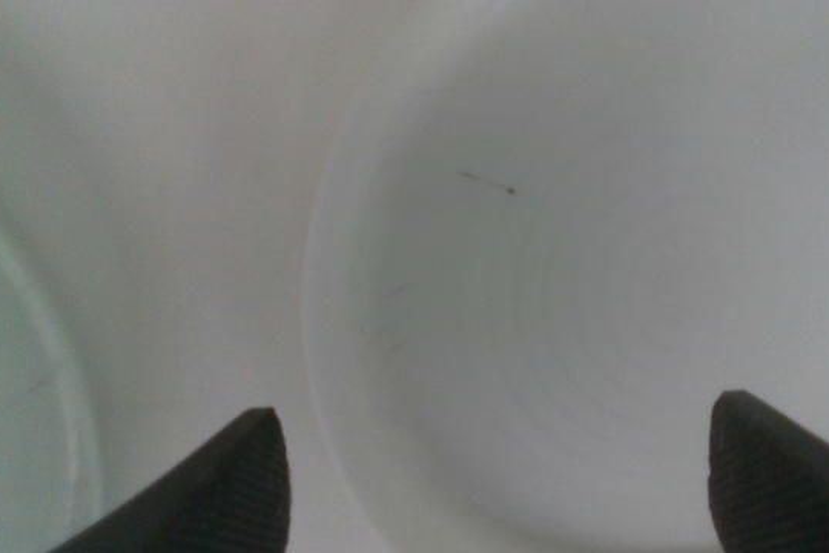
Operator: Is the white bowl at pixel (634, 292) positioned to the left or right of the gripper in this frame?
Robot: right
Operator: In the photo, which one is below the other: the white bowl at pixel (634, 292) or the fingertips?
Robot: the fingertips
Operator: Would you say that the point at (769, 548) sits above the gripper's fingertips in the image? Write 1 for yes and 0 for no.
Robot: 0
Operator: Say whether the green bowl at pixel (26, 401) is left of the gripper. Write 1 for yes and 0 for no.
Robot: 1
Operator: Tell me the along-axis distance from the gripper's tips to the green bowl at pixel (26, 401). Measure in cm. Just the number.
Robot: 3.7
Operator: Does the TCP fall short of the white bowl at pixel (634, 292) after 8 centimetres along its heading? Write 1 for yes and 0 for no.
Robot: 0
